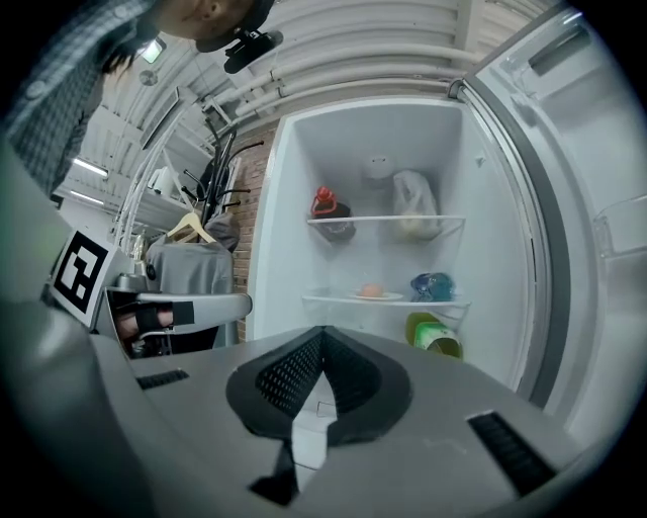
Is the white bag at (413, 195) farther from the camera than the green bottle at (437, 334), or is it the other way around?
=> the white bag
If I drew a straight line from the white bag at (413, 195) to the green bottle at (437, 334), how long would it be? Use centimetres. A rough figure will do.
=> 39cm
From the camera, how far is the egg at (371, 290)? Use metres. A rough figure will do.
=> 0.37m
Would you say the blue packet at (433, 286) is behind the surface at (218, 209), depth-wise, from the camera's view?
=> no
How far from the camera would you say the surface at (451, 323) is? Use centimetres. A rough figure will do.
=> 33cm
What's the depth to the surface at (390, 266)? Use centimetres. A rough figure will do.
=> 58cm
